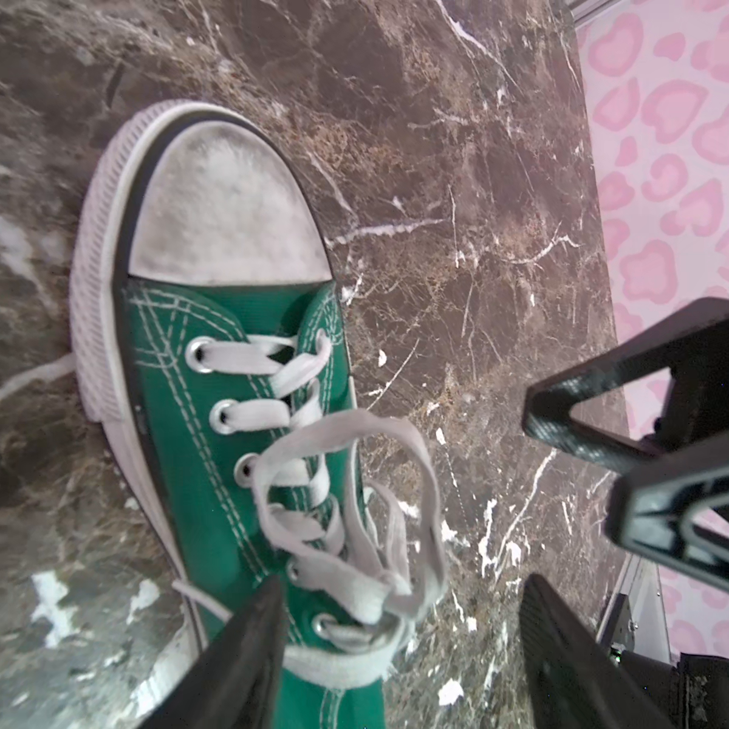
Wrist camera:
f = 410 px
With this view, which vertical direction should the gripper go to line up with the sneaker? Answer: up
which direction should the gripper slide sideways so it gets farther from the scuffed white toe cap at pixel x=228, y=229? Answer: right
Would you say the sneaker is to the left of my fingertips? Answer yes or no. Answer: yes
